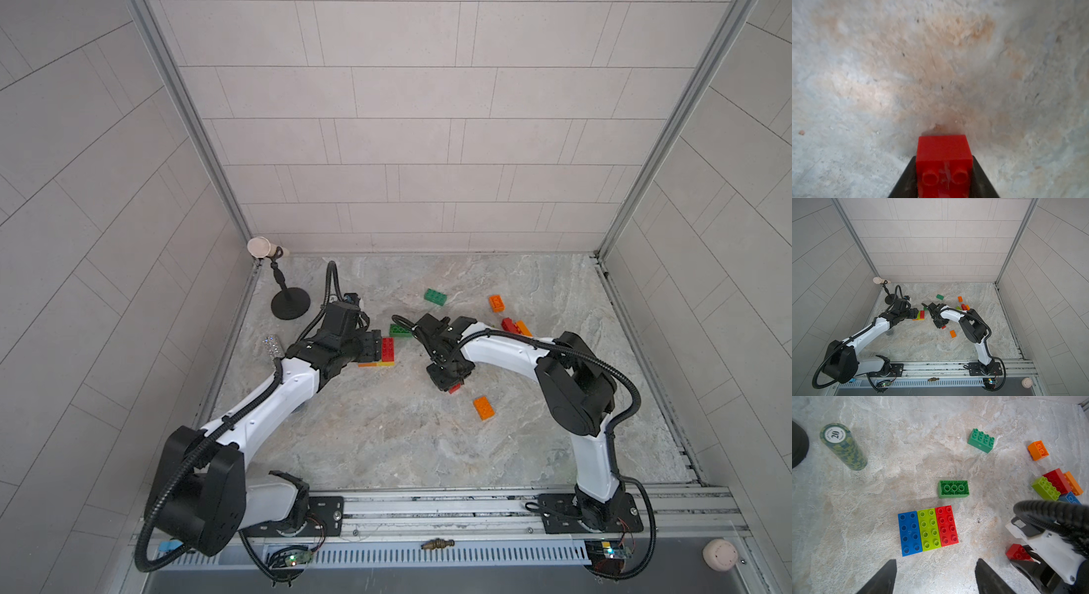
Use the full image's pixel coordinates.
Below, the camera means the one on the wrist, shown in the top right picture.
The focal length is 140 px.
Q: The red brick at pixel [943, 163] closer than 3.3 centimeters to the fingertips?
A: yes
